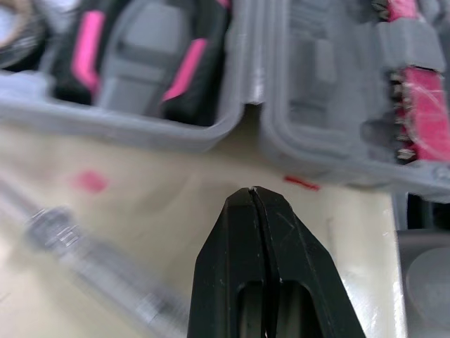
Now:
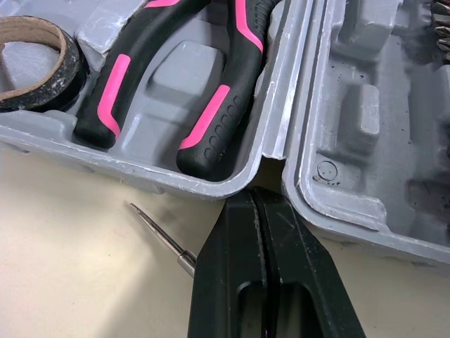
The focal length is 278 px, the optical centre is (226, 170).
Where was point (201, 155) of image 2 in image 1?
moved
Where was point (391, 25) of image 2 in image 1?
out of view
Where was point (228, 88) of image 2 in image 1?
moved
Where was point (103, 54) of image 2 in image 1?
moved
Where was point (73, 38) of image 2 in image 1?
out of view
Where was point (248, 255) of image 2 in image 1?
on the gripper
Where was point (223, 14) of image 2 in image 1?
out of view
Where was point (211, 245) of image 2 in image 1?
on the gripper
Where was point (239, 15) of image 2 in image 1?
out of view
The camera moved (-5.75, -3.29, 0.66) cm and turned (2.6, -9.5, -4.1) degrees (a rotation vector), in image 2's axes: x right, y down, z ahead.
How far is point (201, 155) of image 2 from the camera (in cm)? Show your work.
Match in image 1: it moved, so can't triangulate
Depth by eye ≈ 8.0 cm
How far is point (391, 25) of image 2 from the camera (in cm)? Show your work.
Match in image 1: out of view, so can't triangulate
Depth by eye ≈ 11.4 cm
